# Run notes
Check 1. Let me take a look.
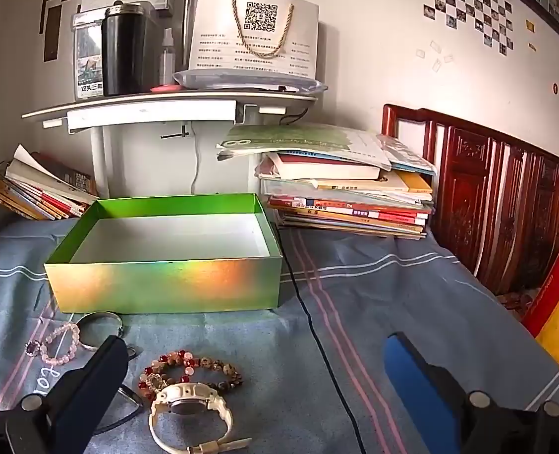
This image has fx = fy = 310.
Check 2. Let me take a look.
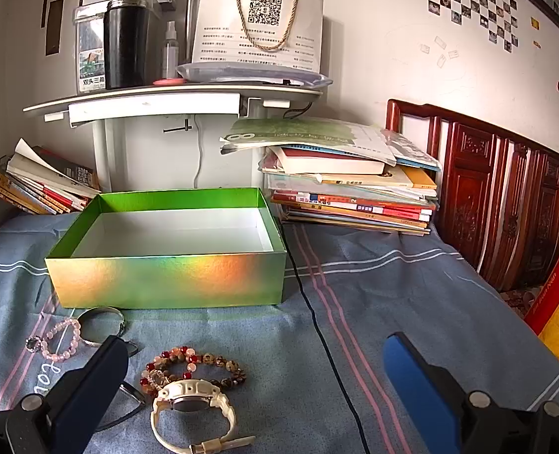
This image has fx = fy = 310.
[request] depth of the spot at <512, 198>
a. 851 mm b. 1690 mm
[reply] a
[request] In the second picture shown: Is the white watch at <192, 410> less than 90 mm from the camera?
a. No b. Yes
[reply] a
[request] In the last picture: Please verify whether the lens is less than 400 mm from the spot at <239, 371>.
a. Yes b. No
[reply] a
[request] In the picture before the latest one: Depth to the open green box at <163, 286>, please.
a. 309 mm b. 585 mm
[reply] a
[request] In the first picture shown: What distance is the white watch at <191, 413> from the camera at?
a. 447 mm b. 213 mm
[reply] b
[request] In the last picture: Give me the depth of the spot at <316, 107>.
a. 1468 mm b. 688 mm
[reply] b
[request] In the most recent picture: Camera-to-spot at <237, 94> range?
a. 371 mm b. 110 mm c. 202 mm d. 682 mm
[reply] a
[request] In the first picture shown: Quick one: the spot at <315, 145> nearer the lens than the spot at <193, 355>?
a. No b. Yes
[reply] a
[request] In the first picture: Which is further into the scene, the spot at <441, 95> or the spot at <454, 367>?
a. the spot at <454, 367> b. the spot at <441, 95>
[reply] b
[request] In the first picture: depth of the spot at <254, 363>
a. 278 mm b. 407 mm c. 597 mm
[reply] a
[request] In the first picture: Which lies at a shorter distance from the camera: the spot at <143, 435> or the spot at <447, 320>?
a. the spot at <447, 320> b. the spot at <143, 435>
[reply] b
